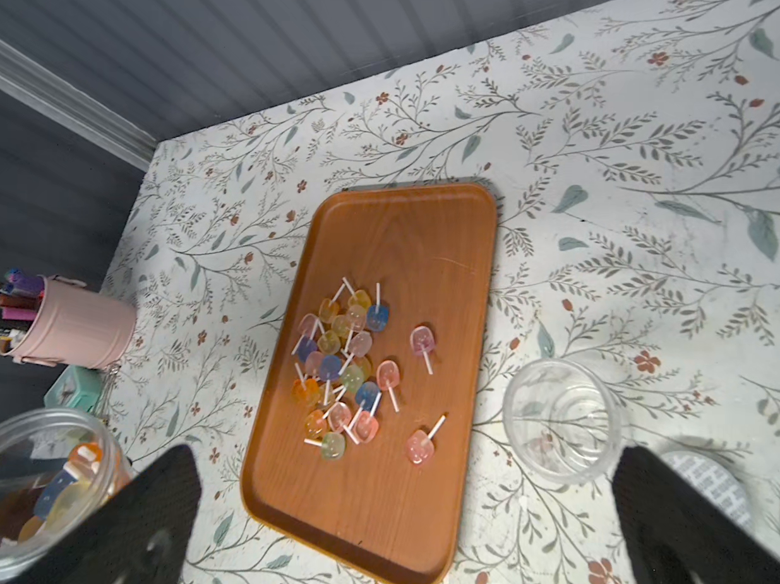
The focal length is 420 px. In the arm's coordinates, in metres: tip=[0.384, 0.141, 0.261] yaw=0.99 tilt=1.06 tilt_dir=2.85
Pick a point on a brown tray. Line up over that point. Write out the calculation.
Brown tray: at (366, 507)
Spot straight below the gripper: (581, 490)
Gap right in the picture: about -0.168 m
Gap up in the picture: about -0.011 m
Picture right, in the arm's axes = (cos(yaw), sin(yaw)) = (cos(0.99), sin(0.99)) = (0.549, 0.836)
Picture up, in the arm's axes = (-sin(yaw), cos(yaw)) = (-0.836, 0.549)
Move = gap right * picture right + gap up * picture up = -0.168 * (0.549, 0.836) + (-0.011) * (-0.836, 0.549) = (-0.083, -0.146) m
New position = tip + move = (0.384, 0.141) + (-0.083, -0.146) = (0.301, -0.005) m
Length of the move = sqrt((-0.083)^2 + (-0.146)^2) = 0.168 m
Lined up already (within 0.02 m)? 0.168 >= 0.02, so no
